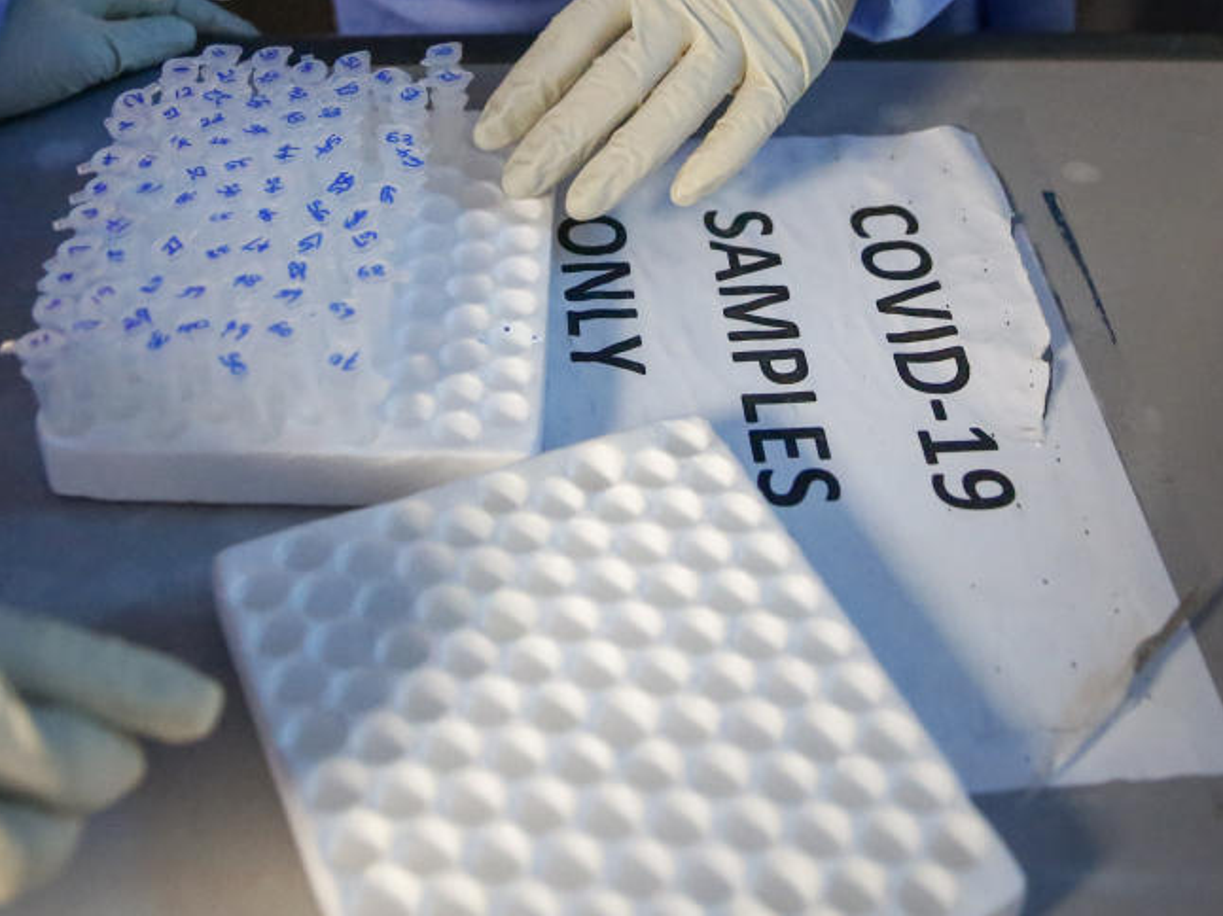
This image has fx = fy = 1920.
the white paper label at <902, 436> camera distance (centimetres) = 64.5
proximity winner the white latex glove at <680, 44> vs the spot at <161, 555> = spot at <161, 555>
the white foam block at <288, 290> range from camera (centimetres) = 65.5
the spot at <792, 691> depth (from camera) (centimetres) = 55.0
